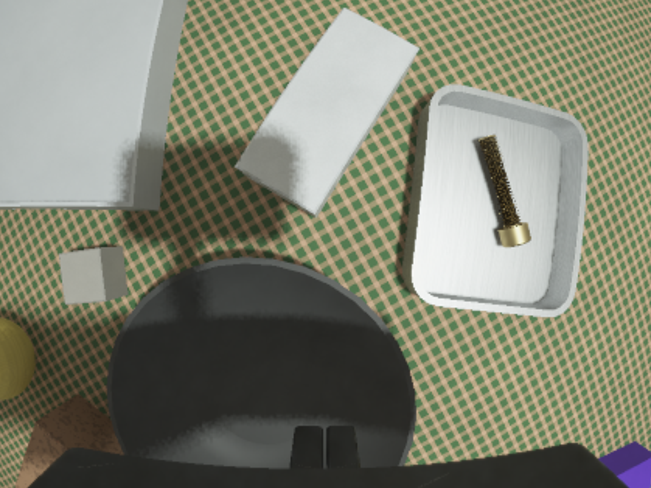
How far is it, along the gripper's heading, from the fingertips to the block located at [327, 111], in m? 0.072m
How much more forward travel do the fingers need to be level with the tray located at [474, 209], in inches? 4.2in
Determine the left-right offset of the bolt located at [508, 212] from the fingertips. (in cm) right 10.6cm
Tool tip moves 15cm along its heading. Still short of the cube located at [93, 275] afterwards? nope
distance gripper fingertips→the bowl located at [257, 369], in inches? 4.3in
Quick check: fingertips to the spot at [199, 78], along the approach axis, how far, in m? 0.114m
